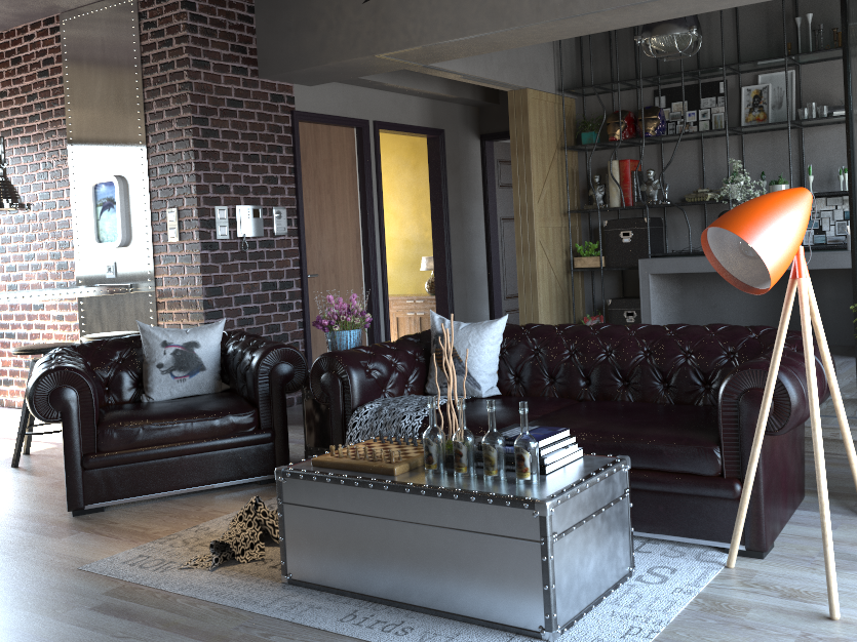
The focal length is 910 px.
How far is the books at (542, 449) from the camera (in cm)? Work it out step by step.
Edges: (508, 453), (574, 443)
Real span ~ 25.7 cm
Span in pixels = sqrt((574 - 508)**2 + (453 - 443)**2) = 67 px
Distance = focal length * real span / span in pixels = 910 * 25.7 / 67 = 349.1 cm
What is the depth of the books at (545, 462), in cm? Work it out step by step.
Edges: (507, 462), (583, 455)
Real span ~ 29.4 cm
Span in pixels = sqrt((583 - 507)**2 + (462 - 455)**2) = 76 px
Distance = focal length * real span / span in pixels = 910 * 29.4 / 76 = 352.0 cm
